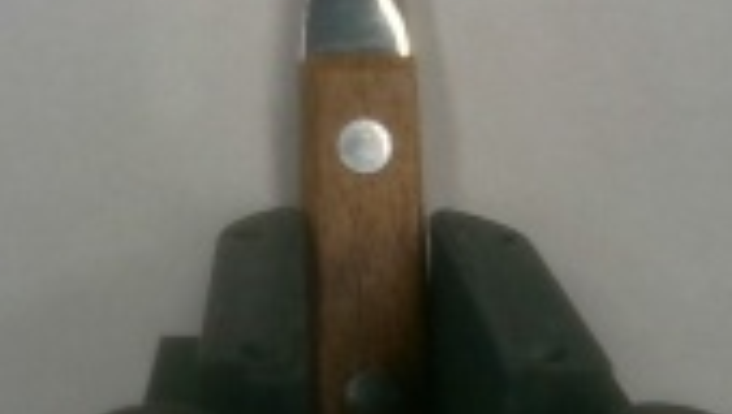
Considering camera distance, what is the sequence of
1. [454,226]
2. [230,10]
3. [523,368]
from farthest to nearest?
1. [230,10]
2. [454,226]
3. [523,368]

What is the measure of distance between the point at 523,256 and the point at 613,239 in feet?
0.10

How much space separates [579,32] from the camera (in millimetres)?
120

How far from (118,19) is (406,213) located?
0.05 metres

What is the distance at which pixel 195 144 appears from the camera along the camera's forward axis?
11.2cm

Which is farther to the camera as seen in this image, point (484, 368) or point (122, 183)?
point (122, 183)

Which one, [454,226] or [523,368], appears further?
[454,226]

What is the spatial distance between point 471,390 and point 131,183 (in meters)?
0.05

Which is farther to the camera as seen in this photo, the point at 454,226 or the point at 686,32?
the point at 686,32

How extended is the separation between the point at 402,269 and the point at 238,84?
1.41 inches

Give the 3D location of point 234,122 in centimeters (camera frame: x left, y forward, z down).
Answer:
(1.6, 11.3, -1.0)

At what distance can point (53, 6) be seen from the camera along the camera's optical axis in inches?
4.43

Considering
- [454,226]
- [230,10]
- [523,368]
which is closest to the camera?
[523,368]

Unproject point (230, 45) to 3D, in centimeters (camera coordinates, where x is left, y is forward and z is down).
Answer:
(1.7, 11.4, -2.0)

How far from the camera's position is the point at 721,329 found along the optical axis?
116 millimetres

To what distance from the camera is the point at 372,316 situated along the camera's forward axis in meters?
0.09

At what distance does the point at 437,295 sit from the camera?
0.09 metres

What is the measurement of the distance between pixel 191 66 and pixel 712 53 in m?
0.07

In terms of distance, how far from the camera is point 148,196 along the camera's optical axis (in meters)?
0.11

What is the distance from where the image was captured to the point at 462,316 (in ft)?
0.27

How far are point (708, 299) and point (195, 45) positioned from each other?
0.228 feet

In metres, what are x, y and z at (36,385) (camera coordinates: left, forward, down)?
(0.039, 0.106, 0.021)

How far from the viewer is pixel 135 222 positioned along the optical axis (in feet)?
0.36
